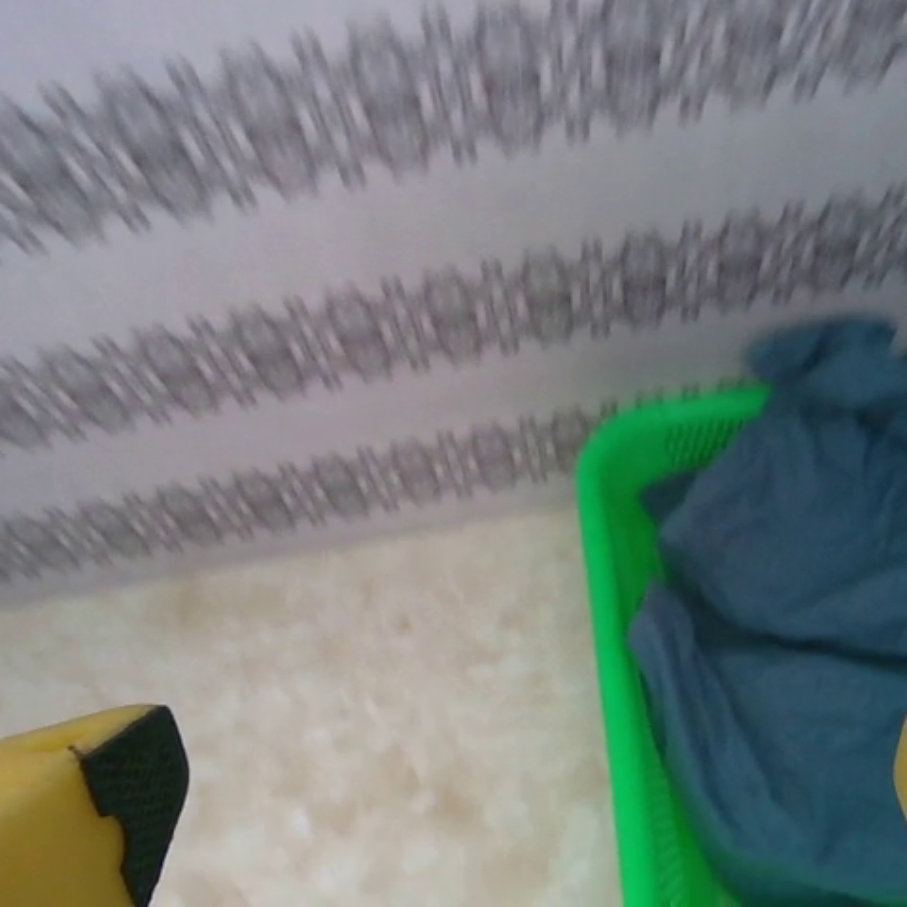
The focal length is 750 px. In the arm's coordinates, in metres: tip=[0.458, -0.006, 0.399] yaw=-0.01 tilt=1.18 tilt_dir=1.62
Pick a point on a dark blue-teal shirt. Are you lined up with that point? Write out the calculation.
Dark blue-teal shirt: at (858, 605)
Where the gripper would land if lowered vertically: below the picture
Gap right in the picture ~ 0.146 m
Gap up in the picture ~ 0.194 m
Picture right, in the arm's axes = (cos(yaw), sin(yaw)) = (cos(-0.01), sin(-0.01)) = (1.000, -0.010)
Picture up, in the arm's axes = (-sin(yaw), cos(yaw)) = (0.010, 1.000)
Move = gap right * picture right + gap up * picture up = 0.146 * (1.000, -0.010) + 0.194 * (0.010, 1.000) = (0.148, 0.193) m
Goal = tip + move = (0.458, -0.006) + (0.148, 0.193) = (0.606, 0.187) m
Length of the move = sqrt(0.148**2 + 0.193**2) = 0.243 m
Lined up (within 0.02 m)? 0.243 >= 0.02, so no
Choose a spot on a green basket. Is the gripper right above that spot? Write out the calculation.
Green basket: at (611, 626)
Where the gripper would land if lowered vertically: below the picture
Gap right in the picture ~ -0.003 m
Gap up in the picture ~ 0.176 m
Picture right, in the arm's axes = (cos(yaw), sin(yaw)) = (cos(-0.01), sin(-0.01)) = (1.000, -0.010)
Picture up, in the arm's axes = (-sin(yaw), cos(yaw)) = (0.010, 1.000)
Move = gap right * picture right + gap up * picture up = -0.003 * (1.000, -0.010) + 0.176 * (0.010, 1.000) = (-0.001, 0.176) m
Goal = tip + move = (0.458, -0.006) + (-0.001, 0.176) = (0.457, 0.170) m
Length of the move = sqrt((-0.001)**2 + 0.176**2) = 0.176 m
Lined up (within 0.02 m)? 0.176 >= 0.02, so no
